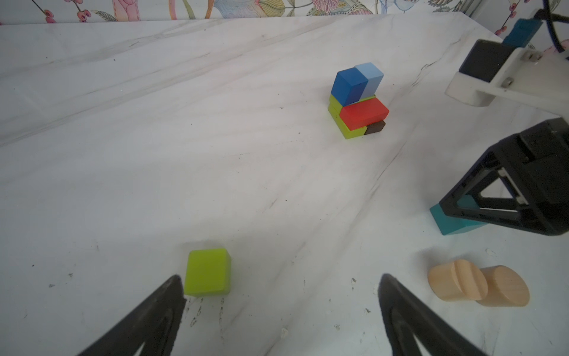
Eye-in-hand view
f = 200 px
(1) Looking at this photo, which direction (right or left) should the gripper shift to avoid the loose yellow-green cube at pixel (208, 271)?
Solution: right
(2) For the loose yellow-green cube at pixel (208, 271) to end up at the tower, does it shift right or left?
Solution: right
(3) For the tower to reach the loose yellow-green cube at pixel (208, 271), which vertical direction in the image does it need to move?
Solution: down
(4) The tower doesn't move, so does the loose yellow-green cube at pixel (208, 271) have to travel farther from the camera or closer to the camera to get to it?
Solution: farther
